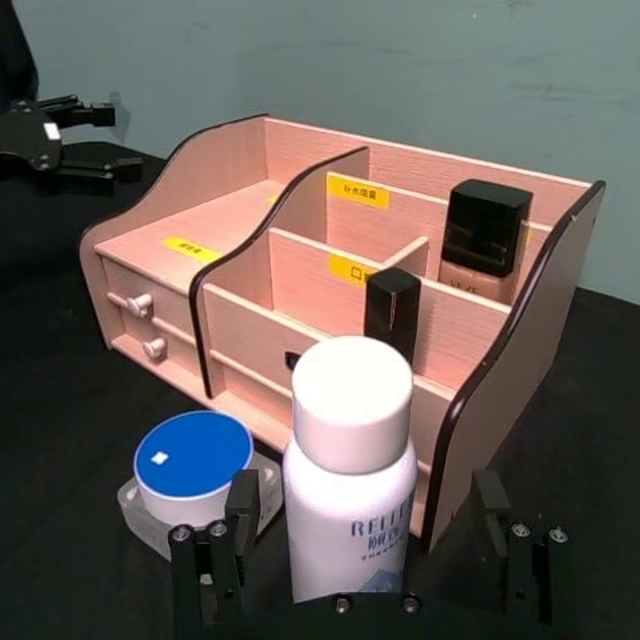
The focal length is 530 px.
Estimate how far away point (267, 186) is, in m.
0.46
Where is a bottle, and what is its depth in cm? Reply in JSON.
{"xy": [351, 463], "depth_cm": 14.8}
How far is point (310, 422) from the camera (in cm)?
14.6
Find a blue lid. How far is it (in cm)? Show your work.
Position in the image: (191, 454)
Endpoints: (137, 474), (248, 434)
Size in pixels = √((248 − 137)² + (474 − 434)²) = 118 px
Actual size ≈ 5.2 cm
Depth = focal length × actual size ÷ size in pixels = 530 × 5.2 ÷ 118 = 23.4 cm
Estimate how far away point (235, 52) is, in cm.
62.0
